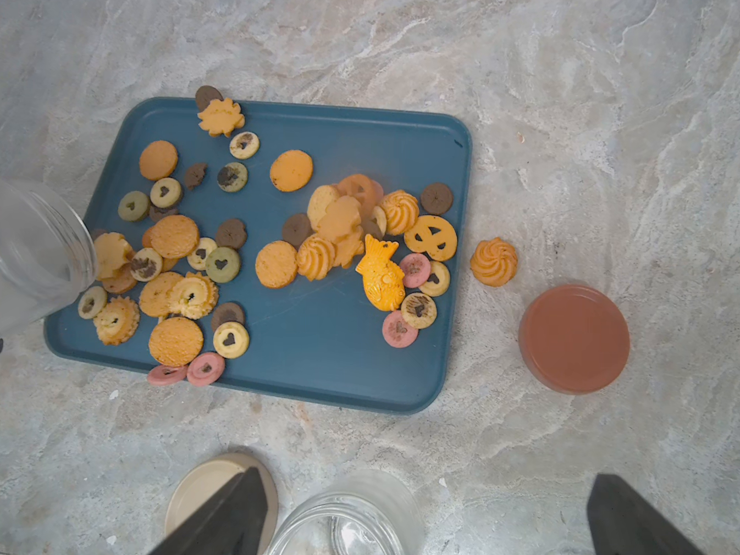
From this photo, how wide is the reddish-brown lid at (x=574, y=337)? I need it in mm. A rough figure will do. roughly 86 mm
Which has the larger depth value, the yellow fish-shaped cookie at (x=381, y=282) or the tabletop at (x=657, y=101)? the tabletop
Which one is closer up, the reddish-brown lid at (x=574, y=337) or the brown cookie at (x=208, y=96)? the reddish-brown lid
